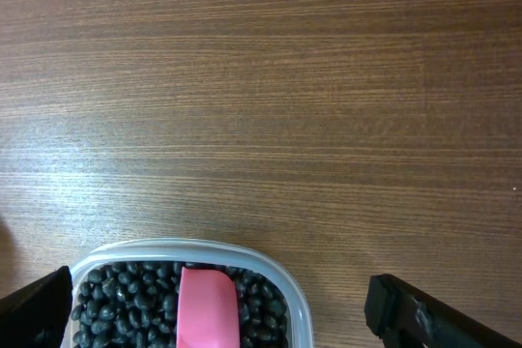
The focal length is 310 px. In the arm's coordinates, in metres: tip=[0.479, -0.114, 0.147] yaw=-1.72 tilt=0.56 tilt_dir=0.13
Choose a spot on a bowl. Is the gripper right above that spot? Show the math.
Bowl: pixel (161, 249)
Where the gripper would land: (250, 250)
Error right in the image ≈ -0.054 m
Error up in the image ≈ -0.002 m
Image right, in the arm's axes = (cos(yaw), sin(yaw)) = (cos(-1.72), sin(-1.72)) = (-0.149, -0.989)
Image up, in the arm's axes = (-sin(yaw), cos(yaw)) = (0.989, -0.149)
Move = error right × image right + error up × image up = -0.054 × (-0.149, -0.989) + (-0.002) × (0.989, -0.149) = (0.006, 0.054) m
Target = tip + move = (0.479, -0.114) + (0.006, 0.054) = (0.485, -0.060) m
Distance to move = √(0.006² + 0.054²) = 0.054 m
Lined up (within 0.02 m)? 0.054 ≥ 0.02, so no
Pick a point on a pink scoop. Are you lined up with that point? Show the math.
Pink scoop: pixel (209, 330)
Where the gripper would land: (250, 250)
Error right in the image ≈ -0.023 m
Error up in the image ≈ -0.044 m
Image right, in the arm's axes = (cos(yaw), sin(yaw)) = (cos(-1.72), sin(-1.72)) = (-0.149, -0.989)
Image up, in the arm's axes = (-sin(yaw), cos(yaw)) = (0.989, -0.149)
Move = error right × image right + error up × image up = -0.023 × (-0.149, -0.989) + (-0.044) × (0.989, -0.149) = (-0.040, 0.029) m
Target = tip + move = (0.479, -0.114) + (-0.040, 0.029) = (0.439, -0.085) m
Distance to move = √((-0.040)² + 0.029²) = 0.049 m
Lined up (within 0.02 m)? 0.049 ≥ 0.02, so no
